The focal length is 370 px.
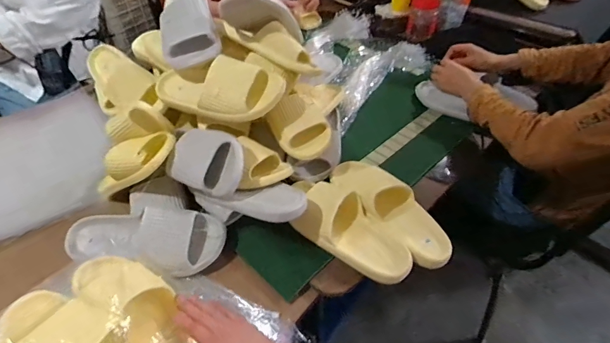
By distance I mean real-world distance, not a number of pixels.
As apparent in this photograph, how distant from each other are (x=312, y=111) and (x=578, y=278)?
1372mm

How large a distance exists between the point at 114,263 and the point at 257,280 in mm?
239

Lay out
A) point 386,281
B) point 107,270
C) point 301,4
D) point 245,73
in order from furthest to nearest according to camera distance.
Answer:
point 301,4, point 245,73, point 386,281, point 107,270

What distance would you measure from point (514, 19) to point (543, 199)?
611 millimetres

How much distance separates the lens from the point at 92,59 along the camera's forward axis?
2.846 ft

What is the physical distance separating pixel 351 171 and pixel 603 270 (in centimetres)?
131.3

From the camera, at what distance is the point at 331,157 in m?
0.776

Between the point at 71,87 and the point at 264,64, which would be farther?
the point at 71,87

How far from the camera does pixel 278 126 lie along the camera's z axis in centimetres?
72.6

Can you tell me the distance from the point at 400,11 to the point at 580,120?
2.701ft

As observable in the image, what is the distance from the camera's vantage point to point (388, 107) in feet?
3.491

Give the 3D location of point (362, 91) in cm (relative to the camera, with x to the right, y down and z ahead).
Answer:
(16.3, -22.5, 102.6)

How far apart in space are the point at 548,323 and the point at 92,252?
62.18 inches

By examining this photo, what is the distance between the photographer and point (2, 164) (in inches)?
32.70

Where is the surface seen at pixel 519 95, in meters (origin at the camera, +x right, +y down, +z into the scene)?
(0.622, -0.220, 1.062)

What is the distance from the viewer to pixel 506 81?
108.4cm

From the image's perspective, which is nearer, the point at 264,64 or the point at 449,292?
the point at 264,64

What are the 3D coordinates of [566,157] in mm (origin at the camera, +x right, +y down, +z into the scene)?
(496, -27, 695)

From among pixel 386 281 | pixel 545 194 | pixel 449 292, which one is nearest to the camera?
pixel 386 281

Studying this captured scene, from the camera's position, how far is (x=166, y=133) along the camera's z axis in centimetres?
68.1

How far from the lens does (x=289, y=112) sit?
2.372 ft

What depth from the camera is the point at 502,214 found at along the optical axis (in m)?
1.008

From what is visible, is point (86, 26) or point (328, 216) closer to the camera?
point (328, 216)
